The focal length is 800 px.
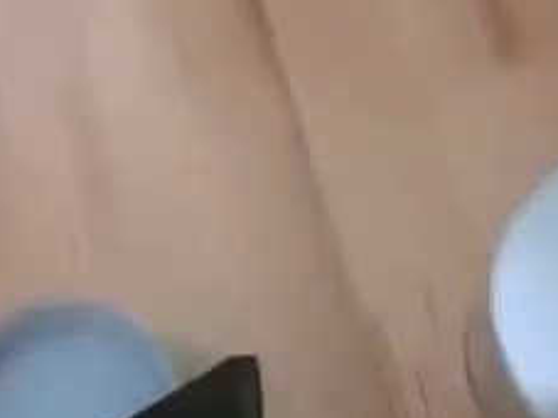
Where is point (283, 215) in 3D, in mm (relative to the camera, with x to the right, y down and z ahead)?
(3, 2, 265)

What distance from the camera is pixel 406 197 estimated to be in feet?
0.852

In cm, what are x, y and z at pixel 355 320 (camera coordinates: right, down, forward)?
(2.5, 3.6, 25.2)

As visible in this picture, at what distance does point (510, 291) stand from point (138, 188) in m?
0.157

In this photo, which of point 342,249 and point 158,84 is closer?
point 342,249

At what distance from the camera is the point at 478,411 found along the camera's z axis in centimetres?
23.7

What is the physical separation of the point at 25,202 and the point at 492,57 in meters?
0.165

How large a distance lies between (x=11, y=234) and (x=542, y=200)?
18.8 centimetres

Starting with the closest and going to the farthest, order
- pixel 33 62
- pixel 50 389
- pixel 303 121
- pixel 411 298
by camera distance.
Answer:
pixel 50 389
pixel 411 298
pixel 303 121
pixel 33 62

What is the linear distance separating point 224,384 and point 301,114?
188 mm

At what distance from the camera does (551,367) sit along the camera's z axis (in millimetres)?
145

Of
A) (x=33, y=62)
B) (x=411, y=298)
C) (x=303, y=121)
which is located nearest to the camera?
(x=411, y=298)

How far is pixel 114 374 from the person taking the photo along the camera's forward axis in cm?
20.5

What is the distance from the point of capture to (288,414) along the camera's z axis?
24.7 cm

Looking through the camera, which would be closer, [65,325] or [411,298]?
[65,325]

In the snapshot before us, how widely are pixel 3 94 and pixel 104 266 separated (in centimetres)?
7.4

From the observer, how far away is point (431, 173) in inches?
10.26

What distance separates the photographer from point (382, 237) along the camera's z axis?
0.257 m

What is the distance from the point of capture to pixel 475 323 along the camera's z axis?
0.244 metres

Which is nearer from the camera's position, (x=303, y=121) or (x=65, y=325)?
(x=65, y=325)

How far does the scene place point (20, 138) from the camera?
0.289 meters

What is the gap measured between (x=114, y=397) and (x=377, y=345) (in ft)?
0.277

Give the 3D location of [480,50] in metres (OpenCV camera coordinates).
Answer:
(0.070, -0.055, 0.270)
